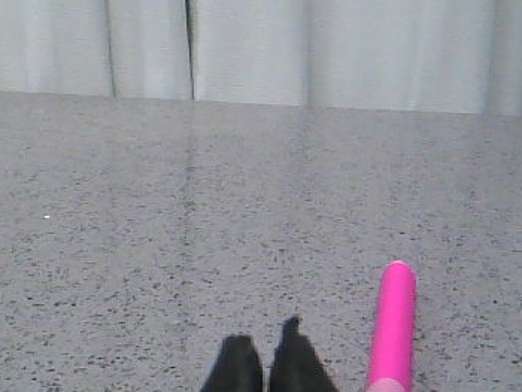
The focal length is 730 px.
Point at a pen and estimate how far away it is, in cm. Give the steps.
Position in the image: (391, 356)
Edges: (370, 362), (410, 365)
Apparent size = sqrt((410 - 370)^2 + (365 - 362)^2) = 40 px
True size: about 1.5 cm
Depth = focal length * true size / apparent size = 730 * 1.5 / 40 = 27.4 cm
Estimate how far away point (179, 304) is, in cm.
33.3
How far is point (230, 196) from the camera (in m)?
0.460
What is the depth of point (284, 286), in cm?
35.2
